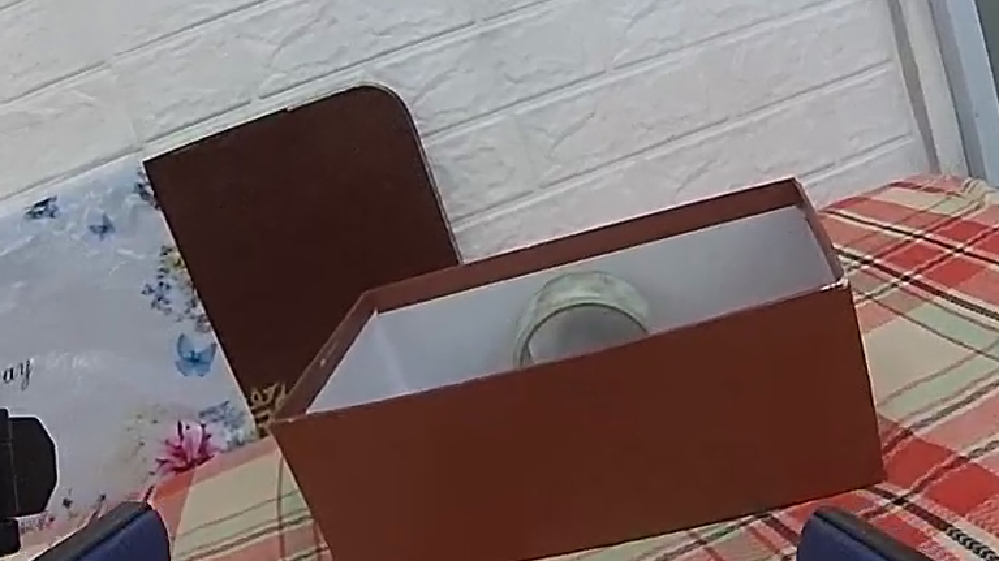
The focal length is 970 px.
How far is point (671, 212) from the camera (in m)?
0.578
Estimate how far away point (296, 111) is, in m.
0.743
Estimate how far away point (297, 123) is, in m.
0.742
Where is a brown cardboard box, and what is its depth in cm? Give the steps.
Position in the image: (429, 454)
Opposite edges: (289, 467), (858, 325)
Apparent size = √((858 − 289)² + (467 − 325)²) = 586 px
True size ≈ 27.7 cm
Distance from the camera = focal length × true size ÷ apparent size = 970 × 27.7 ÷ 586 = 45.9 cm
